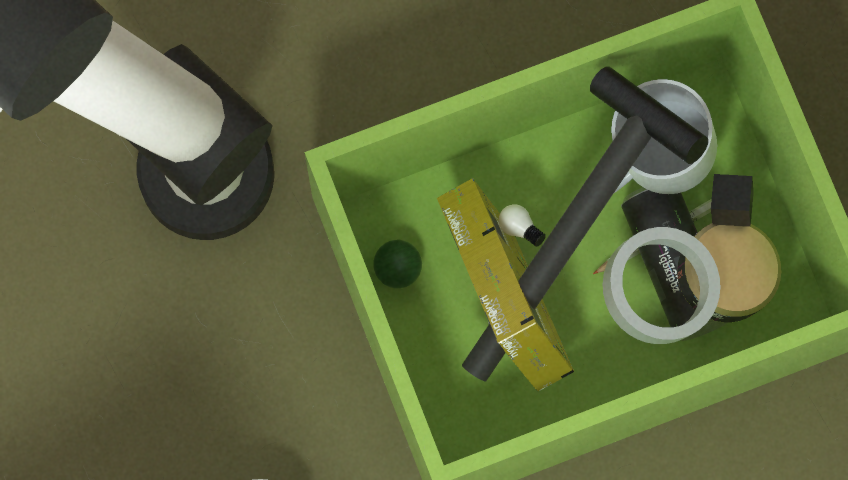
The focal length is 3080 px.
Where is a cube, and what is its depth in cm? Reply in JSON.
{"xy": [732, 200], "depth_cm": 260.4}
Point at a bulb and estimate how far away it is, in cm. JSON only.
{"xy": [520, 224], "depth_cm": 263.0}
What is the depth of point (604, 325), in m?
2.702
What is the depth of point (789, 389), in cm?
269.3
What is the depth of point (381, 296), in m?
2.708
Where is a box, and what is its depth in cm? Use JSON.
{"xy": [501, 286], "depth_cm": 257.3}
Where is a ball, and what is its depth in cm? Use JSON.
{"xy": [397, 264], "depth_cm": 267.1}
